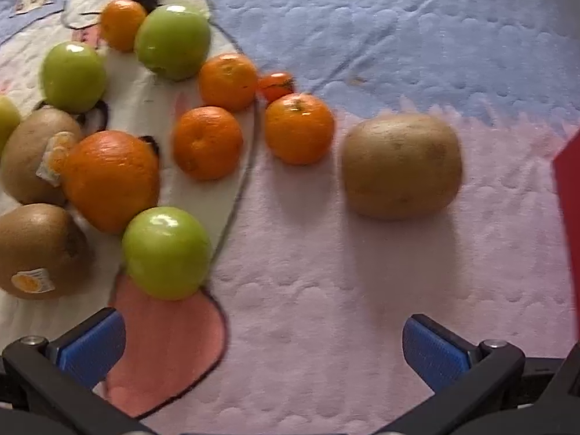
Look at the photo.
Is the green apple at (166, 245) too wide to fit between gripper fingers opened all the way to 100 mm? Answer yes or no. No
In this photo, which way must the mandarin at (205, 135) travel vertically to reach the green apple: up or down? down
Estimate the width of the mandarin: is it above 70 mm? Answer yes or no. No
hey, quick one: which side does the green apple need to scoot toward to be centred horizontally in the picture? right
